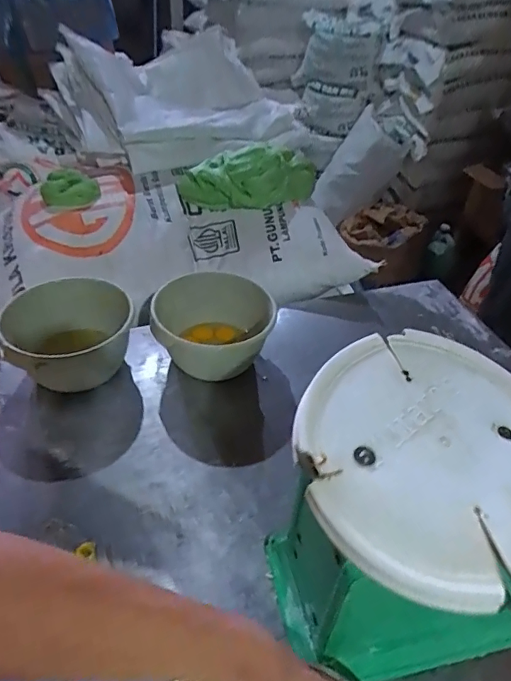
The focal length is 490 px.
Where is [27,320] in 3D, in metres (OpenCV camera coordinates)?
(-0.379, -0.033, 0.815)

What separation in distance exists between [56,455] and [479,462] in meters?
0.55

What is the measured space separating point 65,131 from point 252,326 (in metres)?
0.91

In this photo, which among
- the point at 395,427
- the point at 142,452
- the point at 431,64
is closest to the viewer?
the point at 395,427

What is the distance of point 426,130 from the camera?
2381mm

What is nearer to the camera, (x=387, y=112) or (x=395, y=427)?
(x=395, y=427)

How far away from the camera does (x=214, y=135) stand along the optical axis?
1.29 m

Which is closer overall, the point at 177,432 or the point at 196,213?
the point at 177,432

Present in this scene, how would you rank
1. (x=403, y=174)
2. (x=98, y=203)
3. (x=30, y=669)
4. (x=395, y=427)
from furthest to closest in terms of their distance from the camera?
(x=403, y=174) → (x=98, y=203) → (x=395, y=427) → (x=30, y=669)

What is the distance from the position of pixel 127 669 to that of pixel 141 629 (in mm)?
30

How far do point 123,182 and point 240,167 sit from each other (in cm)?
26.7

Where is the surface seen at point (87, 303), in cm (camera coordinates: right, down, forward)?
(-28.0, -6.2, 81.7)

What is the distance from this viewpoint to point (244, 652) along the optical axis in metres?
0.32

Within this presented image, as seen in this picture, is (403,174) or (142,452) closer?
(142,452)

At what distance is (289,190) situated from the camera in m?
1.09

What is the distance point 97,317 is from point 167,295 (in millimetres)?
128

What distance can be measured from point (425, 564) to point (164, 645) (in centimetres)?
18.1

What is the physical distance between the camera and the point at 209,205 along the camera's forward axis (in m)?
1.10

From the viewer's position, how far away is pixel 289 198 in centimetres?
109.5

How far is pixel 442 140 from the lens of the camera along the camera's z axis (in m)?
2.42

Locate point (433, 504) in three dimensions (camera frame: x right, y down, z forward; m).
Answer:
(0.131, 0.121, 0.362)

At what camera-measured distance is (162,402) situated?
0.77 meters

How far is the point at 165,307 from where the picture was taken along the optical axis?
2.763 feet
